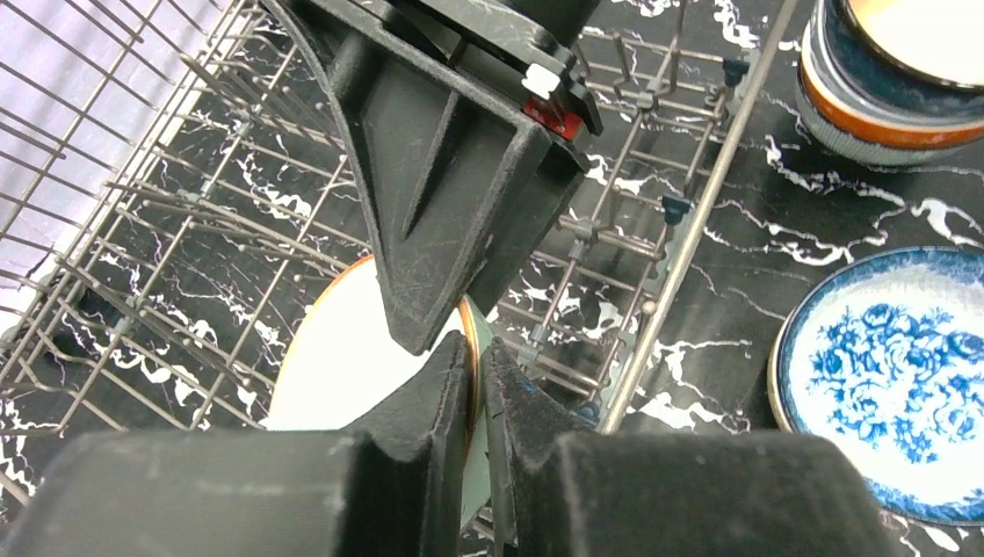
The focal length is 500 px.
Query: The gripper needs to line up with the blue-patterned white bowl located at (876, 370); what side-to-side move does that take?
(A) 20.8 centimeters to the right
(B) 20.8 centimeters to the left
Result: A
Query: Moving forward 2 centimeters along where it's aimed, does the hand stay short of the blue-patterned white bowl located at (876, 370)?
(A) No
(B) Yes
Result: B
